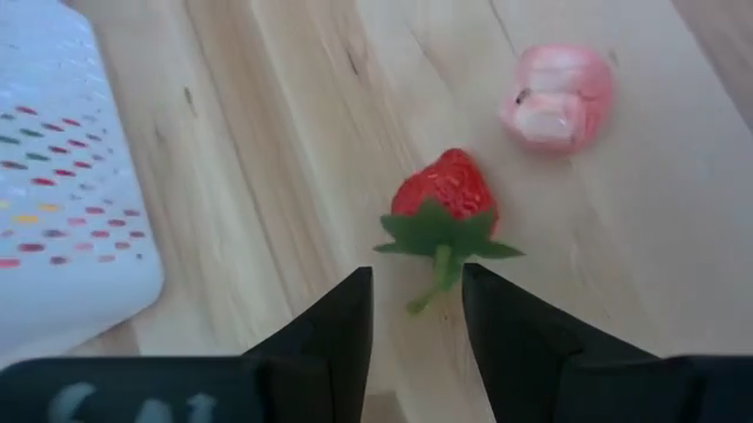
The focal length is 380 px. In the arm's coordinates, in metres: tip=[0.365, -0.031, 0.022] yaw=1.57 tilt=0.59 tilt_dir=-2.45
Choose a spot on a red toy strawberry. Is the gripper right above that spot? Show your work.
Red toy strawberry: at (447, 206)
Where the gripper would land: (436, 276)
Gap right in the picture ≈ 0.007 m
Gap up in the picture ≈ 0.022 m
Picture right, in the arm's axes = (cos(yaw), sin(yaw)) = (cos(1.57), sin(1.57)) = (0.001, 1.000)
Picture up, in the arm's axes = (-sin(yaw), cos(yaw)) = (-1.000, 0.001)
Move = gap right × picture right + gap up × picture up = 0.007 × (0.001, 1.000) + 0.022 × (-1.000, 0.001) = (-0.022, 0.007) m
Target = tip + move = (0.365, -0.031) + (-0.022, 0.007) = (0.343, -0.024) m
Distance to move = √((-0.022)² + 0.007²) = 0.023 m
Lined up (within 0.02 m)? 0.023 ≥ 0.02, so no
